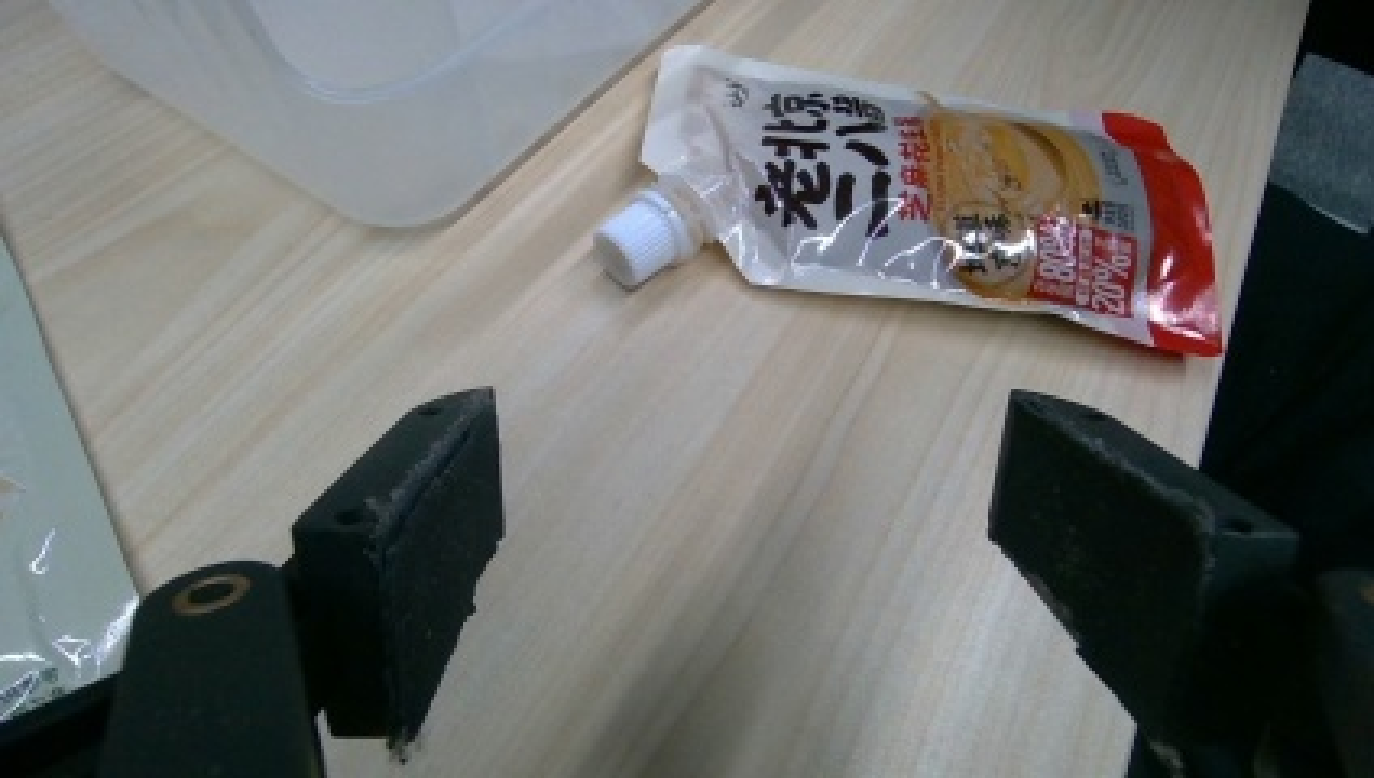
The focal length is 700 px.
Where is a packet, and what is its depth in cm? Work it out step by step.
Pixel: (876, 189)
Endpoints: (645, 164), (1208, 231)
Span in pixels = √((1208 − 645)² + (231 − 164)²) = 567 px
Real span ≈ 15.6 cm
Depth = focal length × real span / span in pixels = 700 × 15.6 / 567 = 19.3 cm
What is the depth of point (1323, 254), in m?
0.314
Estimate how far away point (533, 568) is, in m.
0.146
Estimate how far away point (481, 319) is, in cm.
17.5
